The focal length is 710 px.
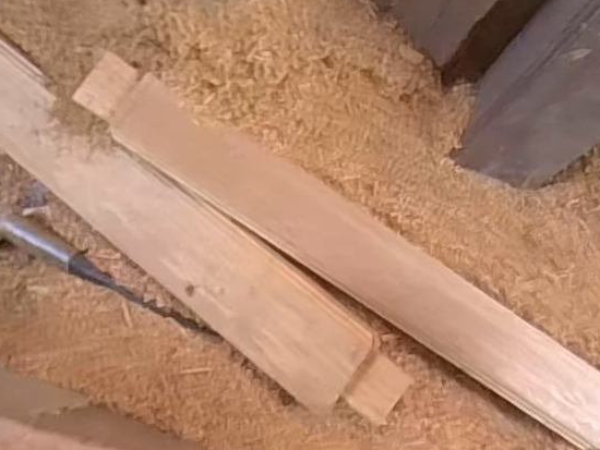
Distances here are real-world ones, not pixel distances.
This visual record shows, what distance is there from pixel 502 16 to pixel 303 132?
245mm

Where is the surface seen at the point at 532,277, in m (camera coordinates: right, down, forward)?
(0.282, 0.063, 0.838)

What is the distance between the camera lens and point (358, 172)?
0.830 metres

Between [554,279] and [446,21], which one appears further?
[554,279]

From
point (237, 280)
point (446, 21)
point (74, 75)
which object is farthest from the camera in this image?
point (74, 75)

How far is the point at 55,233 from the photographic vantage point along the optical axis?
88.3 cm

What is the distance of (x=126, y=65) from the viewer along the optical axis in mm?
813

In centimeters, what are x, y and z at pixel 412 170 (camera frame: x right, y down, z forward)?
(13.1, -6.3, 81.8)

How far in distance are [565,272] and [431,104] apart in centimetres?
26.9

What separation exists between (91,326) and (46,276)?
0.350 ft

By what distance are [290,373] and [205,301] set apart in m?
0.126

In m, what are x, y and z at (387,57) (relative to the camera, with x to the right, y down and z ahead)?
(0.092, -0.175, 0.744)

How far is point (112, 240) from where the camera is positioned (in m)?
0.854

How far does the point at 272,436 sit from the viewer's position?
0.763 m

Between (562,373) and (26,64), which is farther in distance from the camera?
(26,64)

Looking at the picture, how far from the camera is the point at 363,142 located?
2.679ft

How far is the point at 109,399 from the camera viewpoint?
0.777 meters

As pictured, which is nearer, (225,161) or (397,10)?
(397,10)

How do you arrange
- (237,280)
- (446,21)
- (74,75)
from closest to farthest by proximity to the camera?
1. (446,21)
2. (237,280)
3. (74,75)

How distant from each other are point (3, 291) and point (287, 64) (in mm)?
461

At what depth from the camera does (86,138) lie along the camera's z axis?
2.846 feet

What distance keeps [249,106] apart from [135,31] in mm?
141

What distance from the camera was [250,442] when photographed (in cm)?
75.7
